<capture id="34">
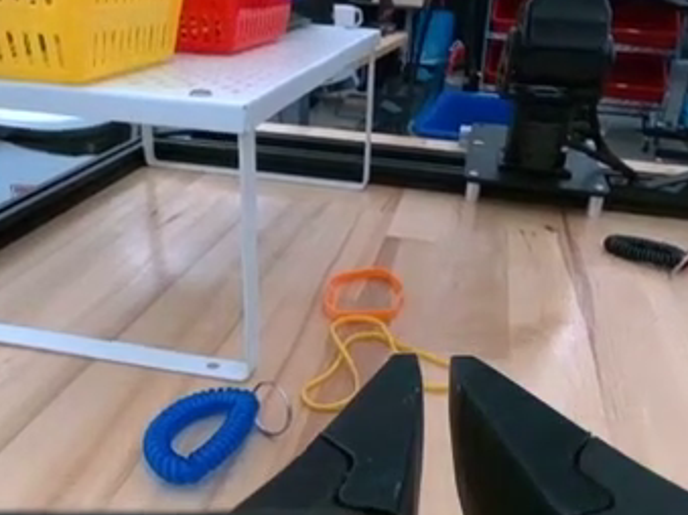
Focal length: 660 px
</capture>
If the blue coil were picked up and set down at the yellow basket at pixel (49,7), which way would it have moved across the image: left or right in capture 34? left
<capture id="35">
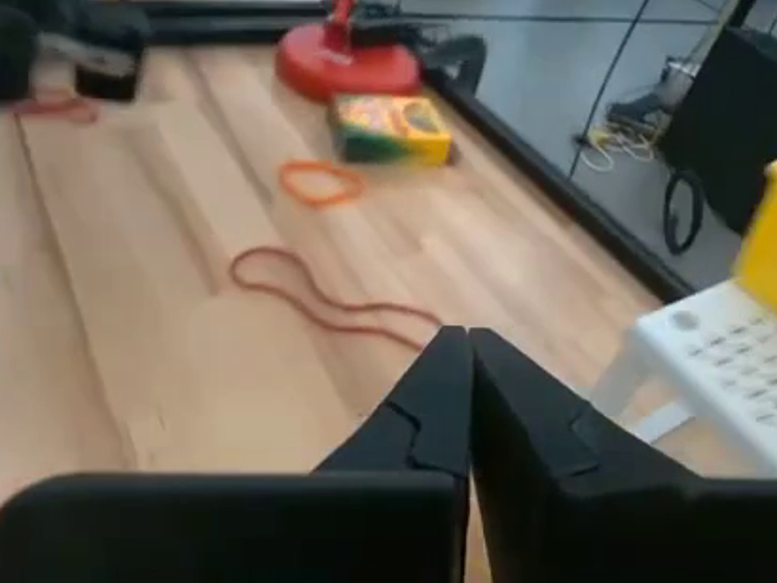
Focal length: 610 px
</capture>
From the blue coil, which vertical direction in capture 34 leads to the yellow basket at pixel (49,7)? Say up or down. up
